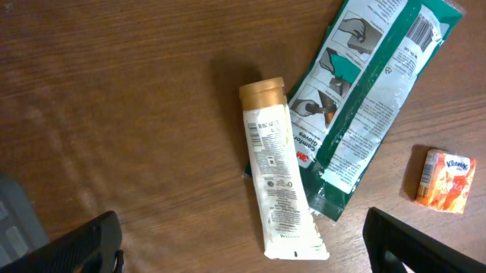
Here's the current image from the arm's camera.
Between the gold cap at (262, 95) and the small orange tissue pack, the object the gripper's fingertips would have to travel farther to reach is the small orange tissue pack.
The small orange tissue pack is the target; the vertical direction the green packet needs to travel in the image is down.
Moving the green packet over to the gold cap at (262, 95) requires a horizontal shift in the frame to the left.
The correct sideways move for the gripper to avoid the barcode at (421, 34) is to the left.
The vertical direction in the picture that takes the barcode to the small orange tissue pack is down.
